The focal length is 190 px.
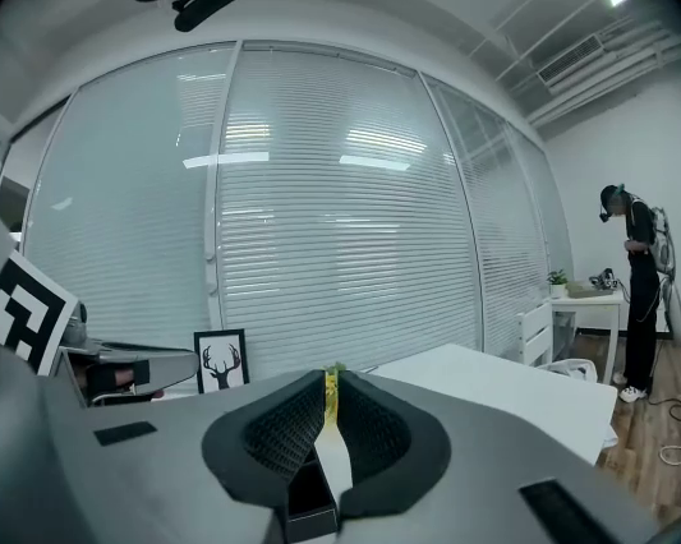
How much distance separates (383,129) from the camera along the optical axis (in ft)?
2.475

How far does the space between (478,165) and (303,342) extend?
1305mm

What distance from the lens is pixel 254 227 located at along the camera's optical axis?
57.2cm

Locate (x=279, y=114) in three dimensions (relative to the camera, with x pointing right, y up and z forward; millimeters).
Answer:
(-237, 633, 631)

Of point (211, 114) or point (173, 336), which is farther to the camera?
point (211, 114)

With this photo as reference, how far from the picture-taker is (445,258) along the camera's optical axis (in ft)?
2.513

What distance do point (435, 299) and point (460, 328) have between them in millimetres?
206

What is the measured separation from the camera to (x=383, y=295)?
67.1 cm

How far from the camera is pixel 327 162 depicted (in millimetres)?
663

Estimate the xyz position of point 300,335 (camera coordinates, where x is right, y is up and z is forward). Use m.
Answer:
(-0.124, -0.199, 0.581)

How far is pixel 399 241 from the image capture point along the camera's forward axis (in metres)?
0.710

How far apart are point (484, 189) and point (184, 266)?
1433 millimetres

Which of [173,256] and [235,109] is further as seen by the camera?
[235,109]

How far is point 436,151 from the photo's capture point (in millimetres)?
829

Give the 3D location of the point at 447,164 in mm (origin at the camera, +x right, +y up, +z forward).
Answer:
(540, 543, 840)

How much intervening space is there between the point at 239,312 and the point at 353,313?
363 mm

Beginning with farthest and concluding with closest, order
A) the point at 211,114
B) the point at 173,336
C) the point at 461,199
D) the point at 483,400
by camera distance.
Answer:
the point at 461,199 > the point at 211,114 > the point at 173,336 > the point at 483,400

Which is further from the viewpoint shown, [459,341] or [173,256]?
[459,341]

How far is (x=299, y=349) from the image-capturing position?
575mm

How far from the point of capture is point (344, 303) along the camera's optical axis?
629 mm

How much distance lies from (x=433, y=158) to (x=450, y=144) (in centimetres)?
20.7

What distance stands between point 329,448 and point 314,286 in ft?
1.434

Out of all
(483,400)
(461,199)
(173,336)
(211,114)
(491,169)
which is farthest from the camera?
(491,169)
